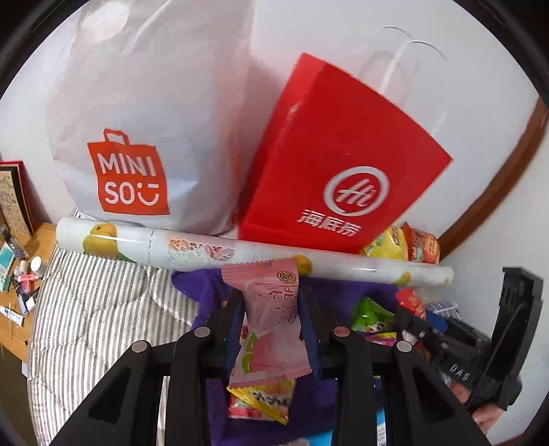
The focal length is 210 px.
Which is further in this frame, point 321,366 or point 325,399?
point 325,399

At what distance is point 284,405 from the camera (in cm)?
15.5

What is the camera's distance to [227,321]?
0.278 feet

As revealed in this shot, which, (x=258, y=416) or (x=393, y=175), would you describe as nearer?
(x=258, y=416)

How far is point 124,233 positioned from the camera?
20.0cm

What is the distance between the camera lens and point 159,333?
0.206 meters

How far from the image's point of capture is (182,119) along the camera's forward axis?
128 millimetres

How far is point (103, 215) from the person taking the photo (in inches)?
7.51

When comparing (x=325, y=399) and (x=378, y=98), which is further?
(x=325, y=399)

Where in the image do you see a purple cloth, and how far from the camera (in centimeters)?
[202, 292], 22.7 centimeters

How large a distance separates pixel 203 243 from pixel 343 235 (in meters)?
0.206

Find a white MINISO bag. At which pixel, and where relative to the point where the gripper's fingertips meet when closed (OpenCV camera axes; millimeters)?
(137, 120), offset (-102, -125, -12)

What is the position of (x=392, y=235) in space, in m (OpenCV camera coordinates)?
(0.270, -0.006, 0.416)

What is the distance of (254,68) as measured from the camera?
8.15 inches

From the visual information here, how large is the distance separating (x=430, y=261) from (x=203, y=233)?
0.593m

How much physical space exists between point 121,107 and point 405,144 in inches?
10.71

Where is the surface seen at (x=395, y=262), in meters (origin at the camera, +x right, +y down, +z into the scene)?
(0.234, 0.045, 0.345)

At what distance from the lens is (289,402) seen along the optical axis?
0.159 metres

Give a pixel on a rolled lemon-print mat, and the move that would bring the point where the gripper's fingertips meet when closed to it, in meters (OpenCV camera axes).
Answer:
(240, 252), offset (-0.036, -0.018, 0.114)

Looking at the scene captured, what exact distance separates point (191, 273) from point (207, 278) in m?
0.024

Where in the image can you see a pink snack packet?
(270, 319)
